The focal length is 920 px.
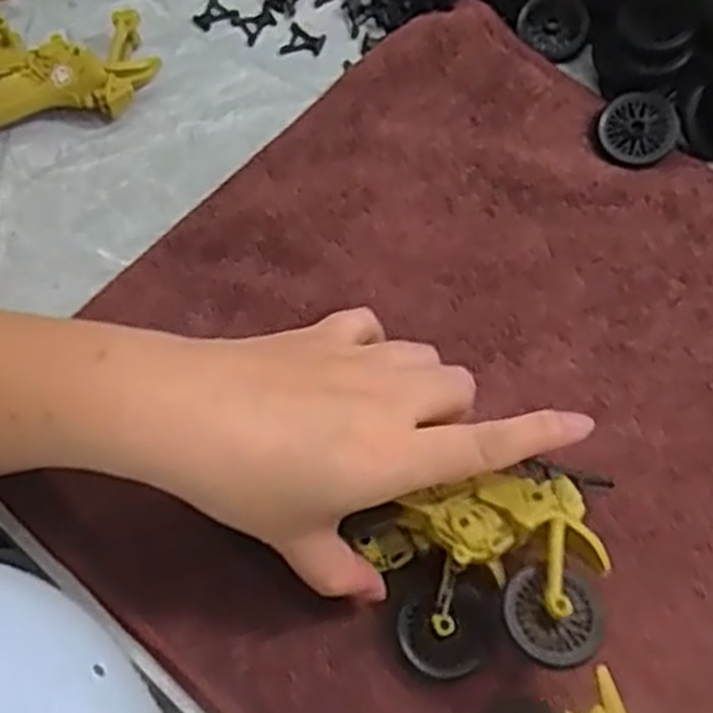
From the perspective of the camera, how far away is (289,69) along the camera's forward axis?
486 millimetres

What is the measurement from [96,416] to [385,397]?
0.10 metres

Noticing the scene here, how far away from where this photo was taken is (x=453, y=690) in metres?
0.36

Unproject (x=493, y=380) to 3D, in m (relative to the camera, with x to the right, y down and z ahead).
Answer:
(0.061, 0.010, 0.416)

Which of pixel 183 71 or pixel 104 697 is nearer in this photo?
pixel 104 697

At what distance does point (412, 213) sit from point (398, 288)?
1.53 inches

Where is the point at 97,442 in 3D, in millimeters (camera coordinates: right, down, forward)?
(-85, 28, 298)

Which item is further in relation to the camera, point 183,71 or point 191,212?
point 183,71

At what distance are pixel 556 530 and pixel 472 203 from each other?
169 millimetres

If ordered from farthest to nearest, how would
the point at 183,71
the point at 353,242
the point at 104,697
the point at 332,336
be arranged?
the point at 183,71 → the point at 353,242 → the point at 332,336 → the point at 104,697

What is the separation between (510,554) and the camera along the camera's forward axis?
1.185 ft

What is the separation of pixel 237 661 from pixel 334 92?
0.28m

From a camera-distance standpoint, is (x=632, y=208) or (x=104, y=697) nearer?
(x=104, y=697)

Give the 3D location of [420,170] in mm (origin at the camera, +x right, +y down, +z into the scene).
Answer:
(31, -91, 448)

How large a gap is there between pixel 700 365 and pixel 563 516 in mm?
114

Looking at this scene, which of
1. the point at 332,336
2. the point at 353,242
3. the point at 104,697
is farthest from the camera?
the point at 353,242

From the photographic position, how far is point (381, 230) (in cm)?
43.9

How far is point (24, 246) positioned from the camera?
0.44 meters

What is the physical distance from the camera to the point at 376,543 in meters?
0.37

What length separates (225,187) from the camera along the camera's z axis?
44.4 centimetres

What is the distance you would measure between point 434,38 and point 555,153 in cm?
8.8

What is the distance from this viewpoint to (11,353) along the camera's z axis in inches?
12.02

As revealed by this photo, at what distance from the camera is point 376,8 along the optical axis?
490mm
